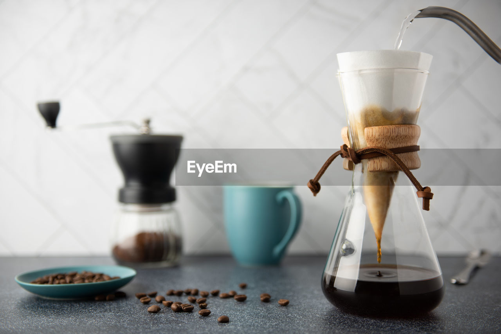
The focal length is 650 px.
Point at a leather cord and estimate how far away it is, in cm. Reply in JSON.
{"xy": [375, 153], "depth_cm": 61.7}
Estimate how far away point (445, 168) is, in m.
0.96
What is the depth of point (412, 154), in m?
0.62
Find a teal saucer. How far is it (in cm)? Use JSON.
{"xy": [76, 287], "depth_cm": 68.0}
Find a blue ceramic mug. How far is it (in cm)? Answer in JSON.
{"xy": [260, 221], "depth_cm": 88.4}
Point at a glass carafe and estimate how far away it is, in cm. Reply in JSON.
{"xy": [382, 200], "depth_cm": 61.7}
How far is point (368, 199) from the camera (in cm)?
62.3
